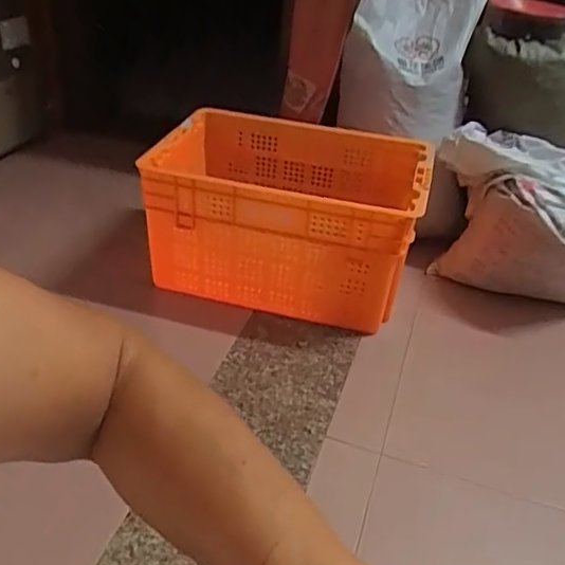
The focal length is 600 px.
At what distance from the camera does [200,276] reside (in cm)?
139.8

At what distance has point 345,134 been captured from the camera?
1493 mm

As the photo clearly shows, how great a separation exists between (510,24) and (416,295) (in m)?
0.825

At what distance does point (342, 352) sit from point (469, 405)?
19.98 inches

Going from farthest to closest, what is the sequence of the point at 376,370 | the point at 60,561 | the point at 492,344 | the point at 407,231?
the point at 376,370, the point at 492,344, the point at 407,231, the point at 60,561

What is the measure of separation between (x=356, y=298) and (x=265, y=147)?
0.498 metres

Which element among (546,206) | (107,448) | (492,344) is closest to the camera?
(107,448)

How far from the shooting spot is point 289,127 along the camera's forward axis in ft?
5.000

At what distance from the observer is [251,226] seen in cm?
128.5

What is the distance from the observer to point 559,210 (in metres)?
1.412

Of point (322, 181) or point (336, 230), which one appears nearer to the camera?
point (336, 230)

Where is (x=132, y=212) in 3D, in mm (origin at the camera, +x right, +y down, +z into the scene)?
(-442, -208, 1778)

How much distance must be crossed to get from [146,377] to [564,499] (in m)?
1.579

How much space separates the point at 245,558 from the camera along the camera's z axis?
250 millimetres

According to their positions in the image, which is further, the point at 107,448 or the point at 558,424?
the point at 558,424

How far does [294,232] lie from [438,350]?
2.082 ft

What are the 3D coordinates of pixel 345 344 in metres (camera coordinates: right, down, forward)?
(0.141, 0.139, 1.356)

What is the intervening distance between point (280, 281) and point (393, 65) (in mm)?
638

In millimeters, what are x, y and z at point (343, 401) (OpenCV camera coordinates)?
(180, 353, 1792)

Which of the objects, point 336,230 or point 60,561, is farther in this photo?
point 336,230

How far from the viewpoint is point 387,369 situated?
173.9 cm

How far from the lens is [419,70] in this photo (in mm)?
1588

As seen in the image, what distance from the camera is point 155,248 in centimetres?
137.7
